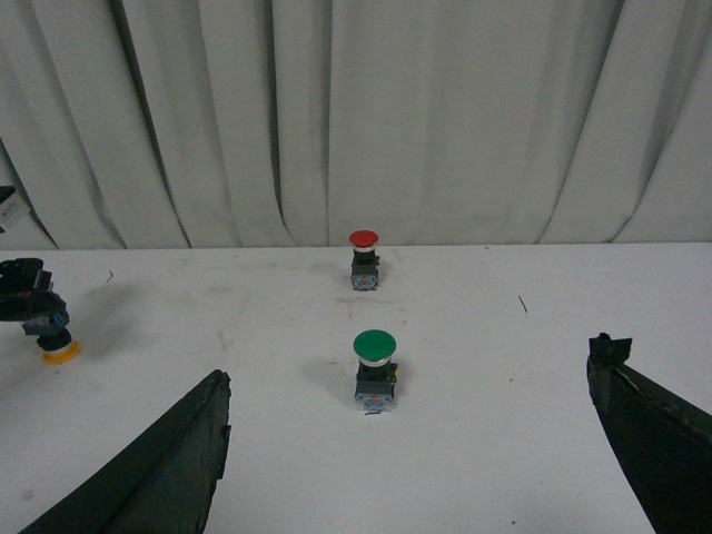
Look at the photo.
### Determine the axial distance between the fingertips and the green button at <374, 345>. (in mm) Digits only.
234

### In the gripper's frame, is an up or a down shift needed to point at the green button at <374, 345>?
down

